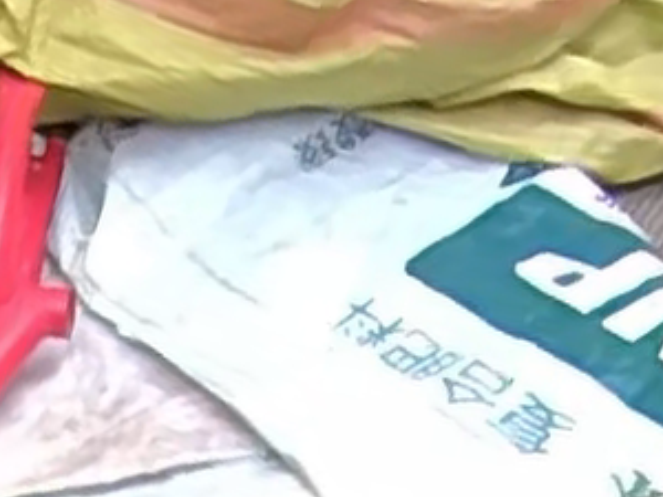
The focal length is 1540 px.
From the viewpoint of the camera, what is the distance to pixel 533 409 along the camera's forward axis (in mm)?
906

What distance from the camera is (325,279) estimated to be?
1011mm

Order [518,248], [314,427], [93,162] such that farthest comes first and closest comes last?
[93,162] > [518,248] > [314,427]

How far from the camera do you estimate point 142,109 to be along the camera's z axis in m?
1.047

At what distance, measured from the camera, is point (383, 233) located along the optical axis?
103.9 centimetres

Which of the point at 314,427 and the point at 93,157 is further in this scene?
the point at 93,157

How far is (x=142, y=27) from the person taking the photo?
1028 millimetres

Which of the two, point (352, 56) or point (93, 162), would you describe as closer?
point (352, 56)

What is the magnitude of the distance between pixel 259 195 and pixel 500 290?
0.587 ft

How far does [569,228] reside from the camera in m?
1.045

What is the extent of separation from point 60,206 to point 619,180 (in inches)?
15.36

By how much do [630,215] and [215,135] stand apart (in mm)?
290

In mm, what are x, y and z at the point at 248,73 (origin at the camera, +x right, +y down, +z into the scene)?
(-55, -115, 1017)

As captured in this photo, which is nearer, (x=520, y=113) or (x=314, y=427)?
(x=314, y=427)

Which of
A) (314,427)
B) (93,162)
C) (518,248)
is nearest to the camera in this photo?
(314,427)

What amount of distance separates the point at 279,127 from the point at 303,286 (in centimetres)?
13.3

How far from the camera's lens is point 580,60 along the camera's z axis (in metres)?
1.047

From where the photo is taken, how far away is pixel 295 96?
1047 millimetres

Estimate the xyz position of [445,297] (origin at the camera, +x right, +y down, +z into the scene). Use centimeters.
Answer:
(7.3, 3.1, 99.4)

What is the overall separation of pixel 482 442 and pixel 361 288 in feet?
0.505

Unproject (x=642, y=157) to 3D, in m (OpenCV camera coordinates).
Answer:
(0.215, -0.063, 1.073)

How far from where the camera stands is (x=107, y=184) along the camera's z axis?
1.072 meters

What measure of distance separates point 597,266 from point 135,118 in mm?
328
